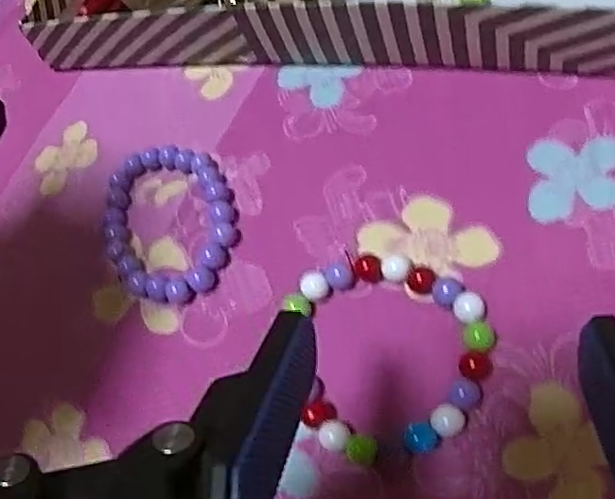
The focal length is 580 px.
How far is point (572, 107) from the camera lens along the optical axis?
19.7 cm

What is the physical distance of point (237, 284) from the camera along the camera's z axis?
8.14 inches

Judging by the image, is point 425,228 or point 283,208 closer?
point 425,228

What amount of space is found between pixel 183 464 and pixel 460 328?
11.5 centimetres

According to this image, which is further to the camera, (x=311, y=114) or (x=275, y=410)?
(x=311, y=114)

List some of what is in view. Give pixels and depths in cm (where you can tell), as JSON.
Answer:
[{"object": "striped tray", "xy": [468, 46], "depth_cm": 20.5}, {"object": "purple bead bracelet", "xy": [172, 226]}]

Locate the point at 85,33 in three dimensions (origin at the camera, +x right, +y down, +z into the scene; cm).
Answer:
(-11.7, -10.3, 26.4)

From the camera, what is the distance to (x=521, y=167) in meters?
0.19

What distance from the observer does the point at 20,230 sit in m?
0.26

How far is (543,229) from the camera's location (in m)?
0.18

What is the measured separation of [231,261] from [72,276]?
0.08 m

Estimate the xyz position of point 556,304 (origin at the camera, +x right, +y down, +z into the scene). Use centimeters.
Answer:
(7.6, 1.9, 16.8)

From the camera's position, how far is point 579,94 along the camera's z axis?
199mm

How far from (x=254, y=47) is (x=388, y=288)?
0.12 m

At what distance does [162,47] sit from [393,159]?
0.424 feet

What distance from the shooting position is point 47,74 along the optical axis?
1.022 ft

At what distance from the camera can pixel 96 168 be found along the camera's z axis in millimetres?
258

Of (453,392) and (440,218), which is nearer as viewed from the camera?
(453,392)
